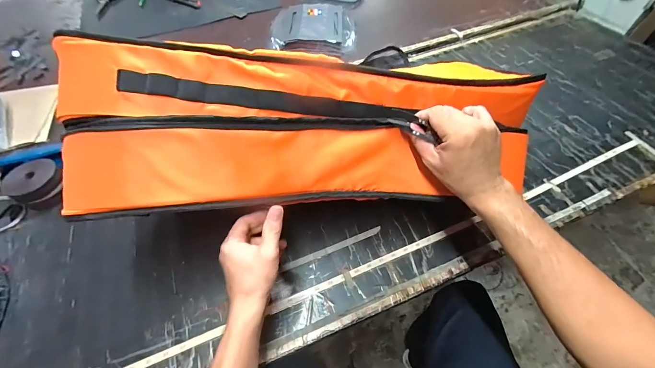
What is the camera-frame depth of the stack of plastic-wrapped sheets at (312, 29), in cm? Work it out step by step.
Edge pixels: (270, 26), (355, 35)
True size across the view ≈ 27.2 cm
Size in the image = sqrt((355 - 270)^2 + (35 - 26)^2) = 85 px
Focal length ≈ 290 px
Depth = focal length * true size / size in the image = 290 * 27.2 / 85 = 92.8 cm
